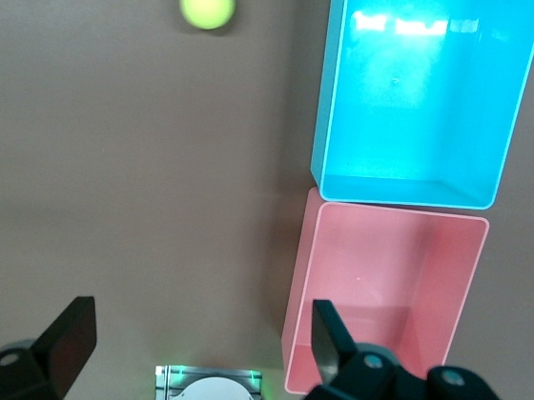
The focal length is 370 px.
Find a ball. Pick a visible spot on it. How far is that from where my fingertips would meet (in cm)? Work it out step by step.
Where the fingertips would meet: at (206, 307), depth ≈ 16.4 cm
Ball: at (209, 1), depth ≈ 47.7 cm
Ahead = object depth - fingertip depth = 47.7 - 16.4 = 31.3 cm
Right of the fingertips ≈ -1.8 cm
Down from the fingertips ≈ -28.3 cm
Distance = sqrt(ahead^2 + right^2 + down^2) = sqrt(31.3^2 + (-1.8)^2 + (-28.3)^2) = 42.2 cm
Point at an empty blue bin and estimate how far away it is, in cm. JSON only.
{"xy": [420, 87], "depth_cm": 55.8}
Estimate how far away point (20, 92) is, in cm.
54.8
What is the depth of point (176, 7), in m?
0.524
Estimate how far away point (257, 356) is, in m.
0.676
